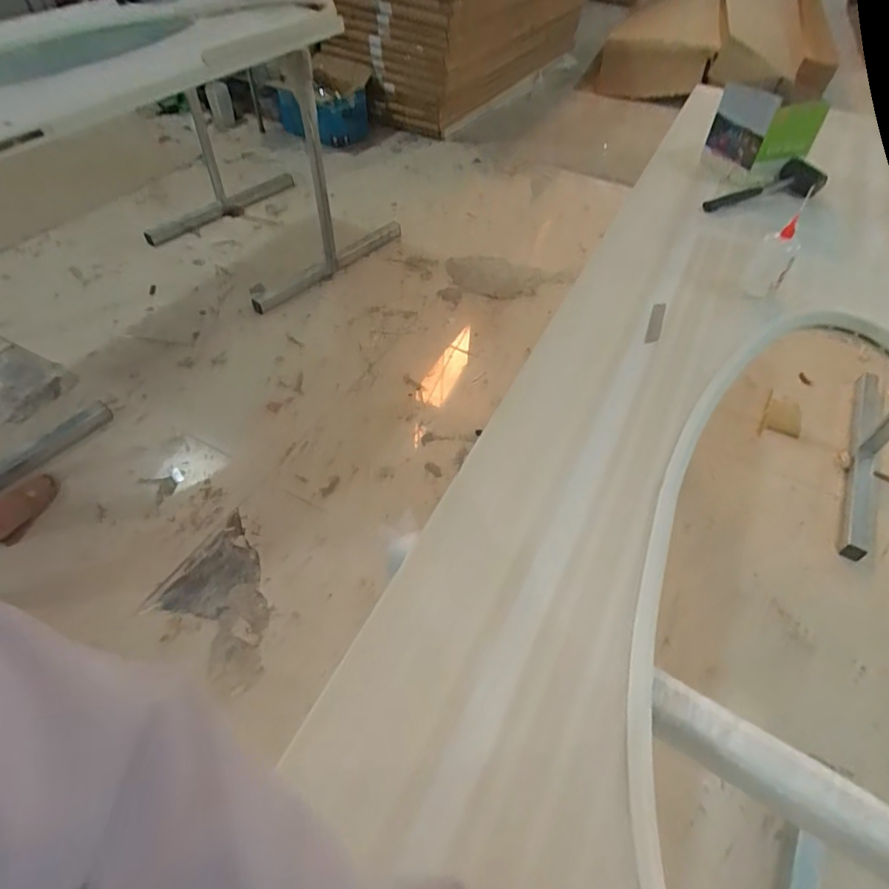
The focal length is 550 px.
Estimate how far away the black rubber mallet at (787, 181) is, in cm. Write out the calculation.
Opposite edges: (706, 213), (808, 162)
Actual span ≈ 21.7 cm
Span in pixels = √((808 - 706)² + (213 - 162)²) = 114 px
Distance = focal length × actual span / span in pixels = 550 × 21.7 / 114 = 104.7 cm
